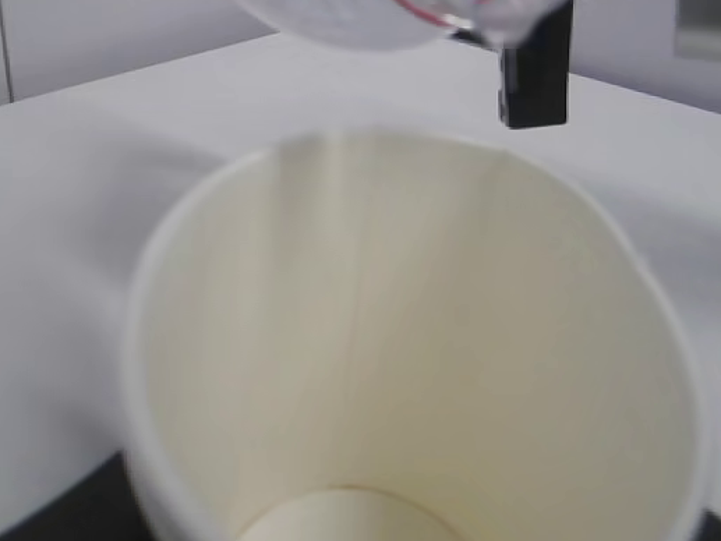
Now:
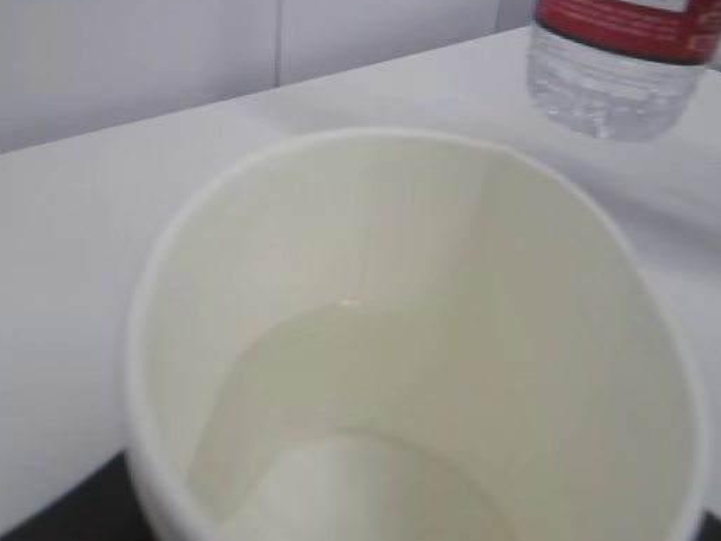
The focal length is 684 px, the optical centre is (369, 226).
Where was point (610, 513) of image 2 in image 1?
on the gripper
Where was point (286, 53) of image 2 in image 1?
[16, 63]
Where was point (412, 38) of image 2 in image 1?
[185, 38]
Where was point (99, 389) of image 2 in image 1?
out of view
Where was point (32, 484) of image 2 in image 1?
out of view
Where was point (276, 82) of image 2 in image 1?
[9, 97]
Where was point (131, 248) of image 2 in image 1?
out of view
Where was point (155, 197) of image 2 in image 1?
out of view
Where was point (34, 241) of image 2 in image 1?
out of view
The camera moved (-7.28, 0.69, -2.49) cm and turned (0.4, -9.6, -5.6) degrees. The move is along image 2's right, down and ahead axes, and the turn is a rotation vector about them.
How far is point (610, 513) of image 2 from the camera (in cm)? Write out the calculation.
In image 1: it moves with the camera, so can't triangulate
Depth by eye ≈ 8.0 cm
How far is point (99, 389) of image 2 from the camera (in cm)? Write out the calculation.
In image 1: out of view, so can't triangulate
Depth by eye ≈ 20.9 cm
